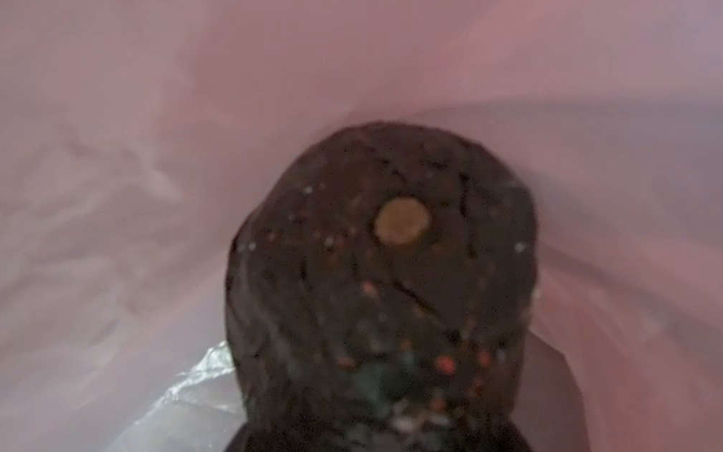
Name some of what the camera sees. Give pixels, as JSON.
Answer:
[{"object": "dark fruit", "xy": [382, 306]}]

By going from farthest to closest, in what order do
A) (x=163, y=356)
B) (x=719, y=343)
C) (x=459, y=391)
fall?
1. (x=163, y=356)
2. (x=719, y=343)
3. (x=459, y=391)

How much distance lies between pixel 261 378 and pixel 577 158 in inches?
3.56

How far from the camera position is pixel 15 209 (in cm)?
14.7

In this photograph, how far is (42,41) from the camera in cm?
14.9

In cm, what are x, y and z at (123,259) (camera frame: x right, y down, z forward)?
(-6.8, 0.8, 14.1)

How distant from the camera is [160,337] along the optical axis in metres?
0.138

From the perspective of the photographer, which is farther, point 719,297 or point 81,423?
point 81,423

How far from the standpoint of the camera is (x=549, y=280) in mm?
121

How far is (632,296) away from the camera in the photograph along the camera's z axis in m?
0.118

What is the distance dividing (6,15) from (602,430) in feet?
0.679

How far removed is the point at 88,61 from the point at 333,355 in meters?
0.124

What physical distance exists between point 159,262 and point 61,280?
0.031 meters

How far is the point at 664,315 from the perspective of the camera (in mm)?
117

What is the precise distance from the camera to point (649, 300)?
11.7cm

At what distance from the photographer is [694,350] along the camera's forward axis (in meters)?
0.115

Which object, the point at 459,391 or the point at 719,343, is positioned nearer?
the point at 459,391

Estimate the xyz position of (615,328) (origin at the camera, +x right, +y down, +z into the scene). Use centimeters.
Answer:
(6.2, 2.3, 11.8)
